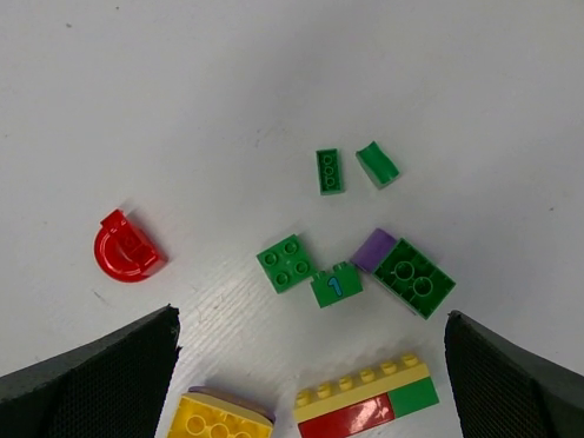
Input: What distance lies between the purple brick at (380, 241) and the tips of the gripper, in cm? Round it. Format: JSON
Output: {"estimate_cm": 18}
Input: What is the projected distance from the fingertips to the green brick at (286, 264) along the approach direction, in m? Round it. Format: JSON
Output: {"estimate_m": 0.12}
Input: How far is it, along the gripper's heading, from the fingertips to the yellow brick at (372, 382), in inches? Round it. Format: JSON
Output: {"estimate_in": 2}
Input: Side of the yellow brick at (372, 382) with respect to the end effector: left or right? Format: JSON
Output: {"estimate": "right"}
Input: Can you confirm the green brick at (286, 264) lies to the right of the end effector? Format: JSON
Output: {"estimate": false}
